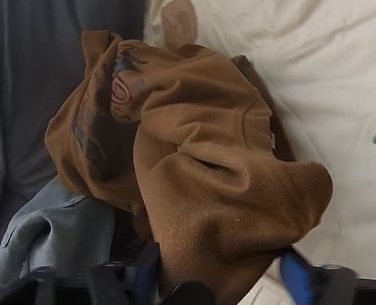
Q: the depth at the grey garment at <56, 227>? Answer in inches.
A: About 12.7 in
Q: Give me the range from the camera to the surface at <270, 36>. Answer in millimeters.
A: About 293 mm
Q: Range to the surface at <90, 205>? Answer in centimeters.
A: About 35.9 cm
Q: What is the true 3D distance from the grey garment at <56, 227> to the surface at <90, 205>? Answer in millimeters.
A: About 51 mm
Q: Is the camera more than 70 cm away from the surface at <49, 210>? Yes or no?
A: No
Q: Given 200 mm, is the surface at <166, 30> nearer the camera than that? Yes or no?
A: No
